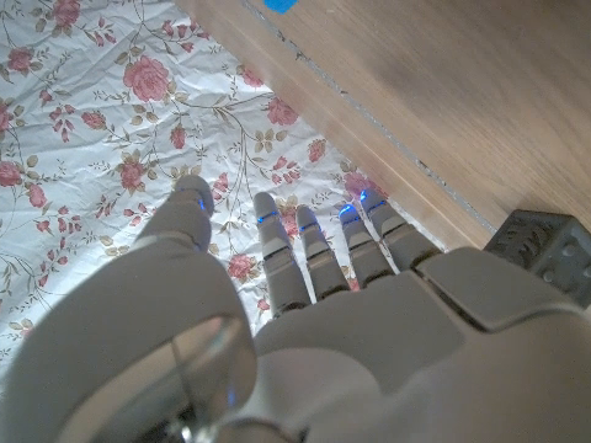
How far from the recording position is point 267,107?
0.565 m

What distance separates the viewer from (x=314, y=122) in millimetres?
511

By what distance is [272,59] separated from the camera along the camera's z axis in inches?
15.26

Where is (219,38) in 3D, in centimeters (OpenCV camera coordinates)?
(-13.2, -30.4, 52.7)

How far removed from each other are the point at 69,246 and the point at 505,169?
2.457 ft

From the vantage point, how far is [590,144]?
11.7cm

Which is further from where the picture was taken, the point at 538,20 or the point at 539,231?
the point at 539,231

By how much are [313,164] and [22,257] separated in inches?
24.53

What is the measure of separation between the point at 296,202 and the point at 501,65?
43.8 centimetres

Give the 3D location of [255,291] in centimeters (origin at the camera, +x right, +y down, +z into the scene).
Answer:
(-7.4, 12.5, 54.8)

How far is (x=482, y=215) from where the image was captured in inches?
10.94

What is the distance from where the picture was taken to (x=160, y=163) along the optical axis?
589mm

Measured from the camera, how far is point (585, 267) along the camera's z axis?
17.0 centimetres

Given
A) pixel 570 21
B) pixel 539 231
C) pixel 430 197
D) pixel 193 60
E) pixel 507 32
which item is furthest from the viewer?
pixel 193 60

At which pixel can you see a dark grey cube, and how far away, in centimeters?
[552, 251], 16.9 centimeters

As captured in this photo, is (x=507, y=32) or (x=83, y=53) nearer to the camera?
(x=507, y=32)

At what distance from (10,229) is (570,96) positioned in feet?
2.853

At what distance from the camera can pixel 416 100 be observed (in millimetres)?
200
